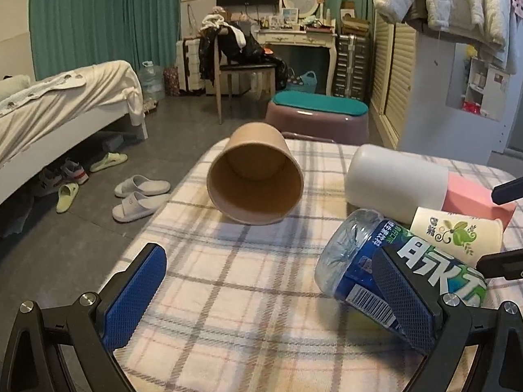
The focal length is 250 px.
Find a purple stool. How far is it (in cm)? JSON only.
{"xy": [303, 115], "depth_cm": 71.1}
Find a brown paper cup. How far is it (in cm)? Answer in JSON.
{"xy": [256, 181], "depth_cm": 29.6}
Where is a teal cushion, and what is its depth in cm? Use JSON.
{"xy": [292, 98], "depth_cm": 80.0}
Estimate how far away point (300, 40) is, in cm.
203.0
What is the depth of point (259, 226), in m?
0.246
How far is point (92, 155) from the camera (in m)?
1.426
